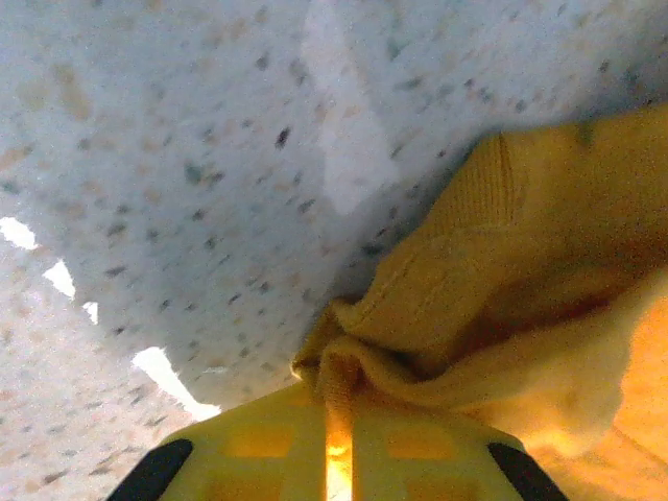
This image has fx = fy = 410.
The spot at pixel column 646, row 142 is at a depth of eight centimetres.
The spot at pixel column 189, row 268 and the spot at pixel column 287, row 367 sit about three centimetres from each other.
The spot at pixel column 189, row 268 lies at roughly seven centimetres from the camera.
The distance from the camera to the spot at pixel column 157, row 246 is seven centimetres.
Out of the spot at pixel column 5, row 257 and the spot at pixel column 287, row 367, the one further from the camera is the spot at pixel column 287, row 367.
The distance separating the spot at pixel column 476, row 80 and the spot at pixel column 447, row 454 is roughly six centimetres.
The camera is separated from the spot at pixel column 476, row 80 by seven centimetres.
